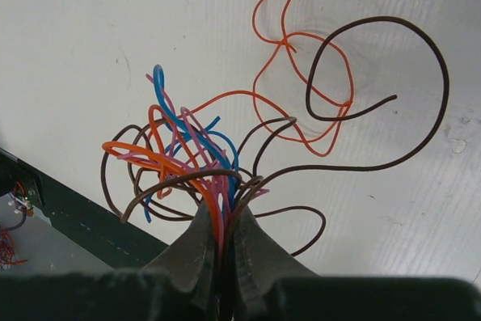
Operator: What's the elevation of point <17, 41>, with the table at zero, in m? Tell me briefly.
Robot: Relative to the table, the height of point <17, 41> is 0.000 metres.
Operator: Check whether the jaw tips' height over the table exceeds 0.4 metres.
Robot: Nope
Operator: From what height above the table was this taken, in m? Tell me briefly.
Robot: The camera is 0.251 metres above the table.
